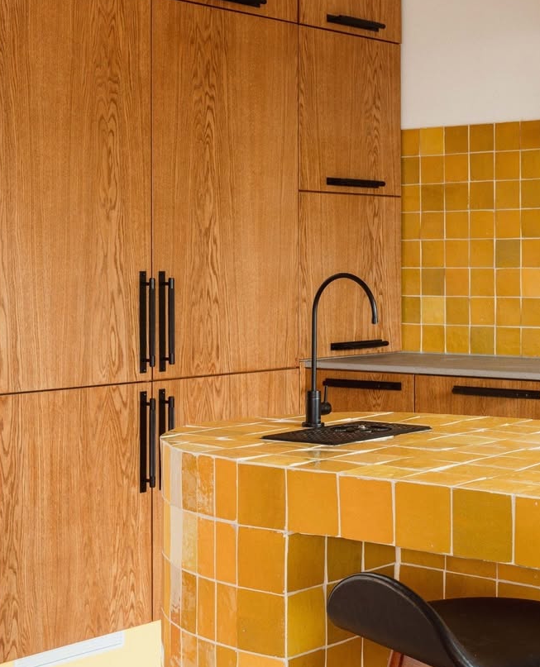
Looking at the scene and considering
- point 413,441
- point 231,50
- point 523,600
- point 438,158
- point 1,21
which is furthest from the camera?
point 438,158

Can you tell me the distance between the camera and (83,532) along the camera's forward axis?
11.4 feet

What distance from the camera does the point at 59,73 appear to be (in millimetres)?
3383

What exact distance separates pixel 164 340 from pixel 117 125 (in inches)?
26.7

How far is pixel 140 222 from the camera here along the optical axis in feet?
11.9

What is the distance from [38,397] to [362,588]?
179cm

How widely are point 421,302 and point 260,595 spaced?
281 cm

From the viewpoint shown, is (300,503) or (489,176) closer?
(300,503)

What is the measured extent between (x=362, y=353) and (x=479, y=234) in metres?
0.65

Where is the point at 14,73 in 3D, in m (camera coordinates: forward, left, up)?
(3.27, 0.71, 0.72)

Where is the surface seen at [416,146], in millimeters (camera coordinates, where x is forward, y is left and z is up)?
(4744, -589, 752)

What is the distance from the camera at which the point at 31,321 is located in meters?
3.33

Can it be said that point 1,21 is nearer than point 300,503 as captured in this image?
No

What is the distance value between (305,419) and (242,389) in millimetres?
1472

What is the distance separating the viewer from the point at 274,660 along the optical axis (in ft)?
6.78

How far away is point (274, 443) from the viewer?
7.60 feet

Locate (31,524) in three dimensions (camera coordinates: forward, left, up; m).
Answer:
(3.34, 0.66, -0.53)

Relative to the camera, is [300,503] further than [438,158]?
No

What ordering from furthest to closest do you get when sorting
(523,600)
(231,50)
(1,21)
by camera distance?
(231,50) → (1,21) → (523,600)

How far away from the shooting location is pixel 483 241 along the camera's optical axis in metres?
4.57

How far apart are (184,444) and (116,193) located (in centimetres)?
144

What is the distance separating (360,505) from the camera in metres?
1.97

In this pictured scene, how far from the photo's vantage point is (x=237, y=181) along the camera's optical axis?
3993 millimetres
